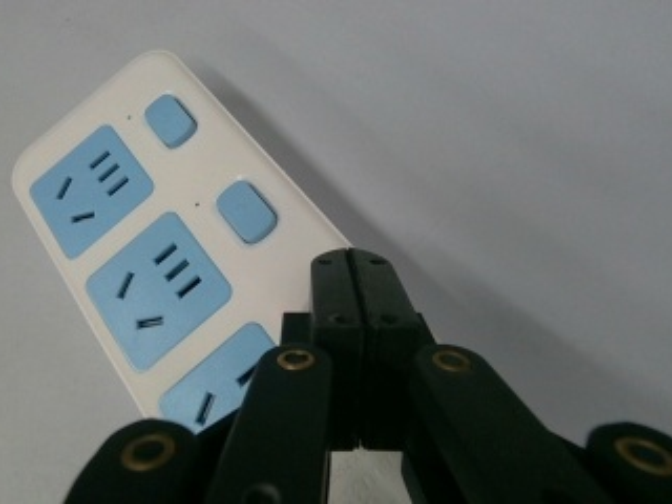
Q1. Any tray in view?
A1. No

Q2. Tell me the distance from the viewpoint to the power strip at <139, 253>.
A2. 126mm

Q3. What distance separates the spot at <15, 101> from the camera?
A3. 189mm

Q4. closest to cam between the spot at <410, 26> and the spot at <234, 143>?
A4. The spot at <234, 143>

